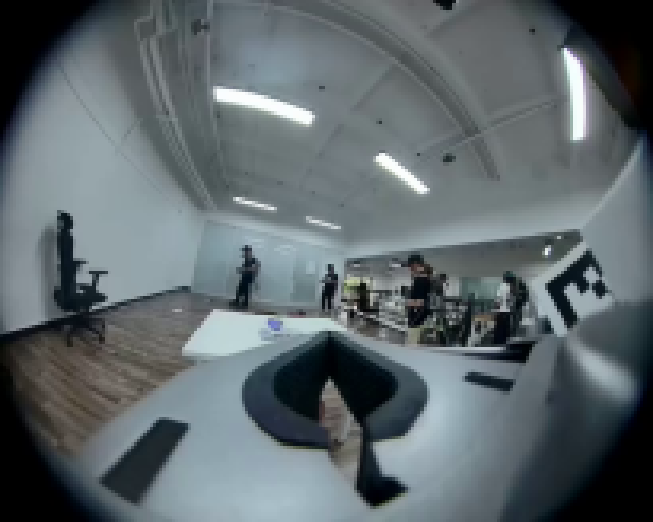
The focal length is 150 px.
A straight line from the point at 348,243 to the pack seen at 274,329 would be 5.81 m long.
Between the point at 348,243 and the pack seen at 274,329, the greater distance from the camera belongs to the point at 348,243.
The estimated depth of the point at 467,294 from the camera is 4.16 m.
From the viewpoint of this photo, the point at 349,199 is 4.56 m away.
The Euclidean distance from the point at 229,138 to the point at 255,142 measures 0.63 m.
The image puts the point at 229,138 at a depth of 2.50 m.
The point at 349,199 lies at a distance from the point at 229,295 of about 4.79 m.
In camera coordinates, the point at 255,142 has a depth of 2.68 m.
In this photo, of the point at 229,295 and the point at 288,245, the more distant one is the point at 288,245.
